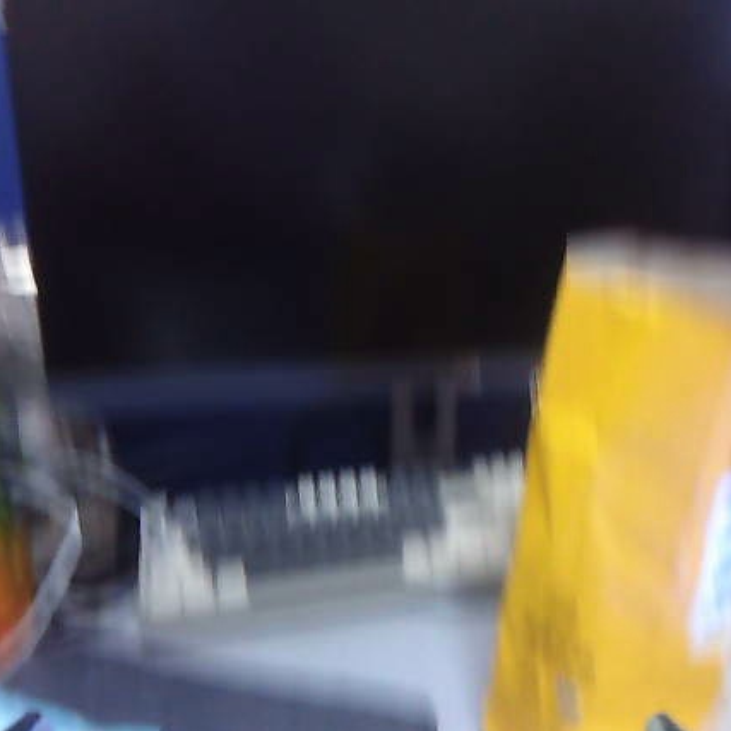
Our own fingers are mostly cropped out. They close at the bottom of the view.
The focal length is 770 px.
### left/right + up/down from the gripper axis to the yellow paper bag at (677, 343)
Right by 11.7 cm, then down by 5.6 cm.

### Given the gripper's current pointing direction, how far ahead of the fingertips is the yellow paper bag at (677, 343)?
24.3 cm.

